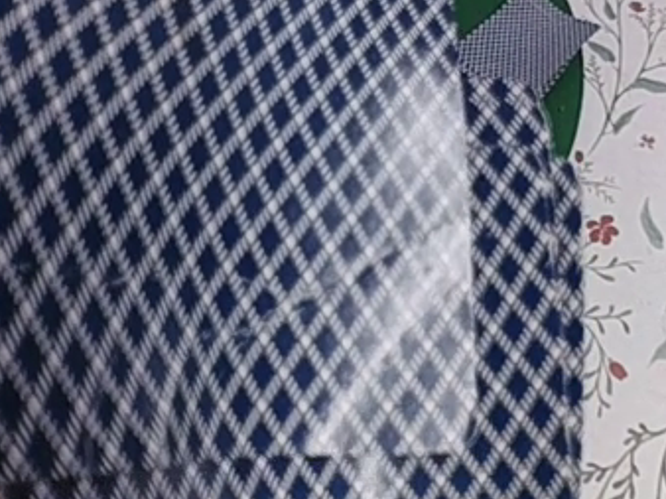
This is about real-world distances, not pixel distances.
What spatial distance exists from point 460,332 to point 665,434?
0.885 feet

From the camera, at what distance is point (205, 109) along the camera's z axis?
57 millimetres

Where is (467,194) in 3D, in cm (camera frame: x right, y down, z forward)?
(1.3, -0.5, 6.5)

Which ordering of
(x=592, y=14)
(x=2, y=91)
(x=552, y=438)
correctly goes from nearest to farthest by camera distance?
(x=2, y=91) → (x=552, y=438) → (x=592, y=14)

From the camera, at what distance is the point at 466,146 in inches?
2.58

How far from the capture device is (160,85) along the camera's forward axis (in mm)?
53

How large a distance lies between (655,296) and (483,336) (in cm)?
29.0

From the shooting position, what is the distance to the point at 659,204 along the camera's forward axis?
13.21 inches

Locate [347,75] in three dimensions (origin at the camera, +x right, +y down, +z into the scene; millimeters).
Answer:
(1, -17, 65)

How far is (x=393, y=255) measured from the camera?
2.45 inches

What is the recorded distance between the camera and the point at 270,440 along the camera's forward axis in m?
0.058

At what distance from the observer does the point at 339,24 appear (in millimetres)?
65

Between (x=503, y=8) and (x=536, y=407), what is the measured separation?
15.52 inches

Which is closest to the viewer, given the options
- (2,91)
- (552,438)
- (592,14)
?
(2,91)

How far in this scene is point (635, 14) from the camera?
40.5 cm

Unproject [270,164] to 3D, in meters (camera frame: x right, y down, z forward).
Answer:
(-0.006, -0.008, 0.061)

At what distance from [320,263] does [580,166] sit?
326mm

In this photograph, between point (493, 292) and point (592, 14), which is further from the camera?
point (592, 14)

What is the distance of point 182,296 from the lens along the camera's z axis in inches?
2.24

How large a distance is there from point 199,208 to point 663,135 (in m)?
0.368

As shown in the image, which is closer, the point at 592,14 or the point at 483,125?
the point at 483,125

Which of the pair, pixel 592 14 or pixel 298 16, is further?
pixel 592 14
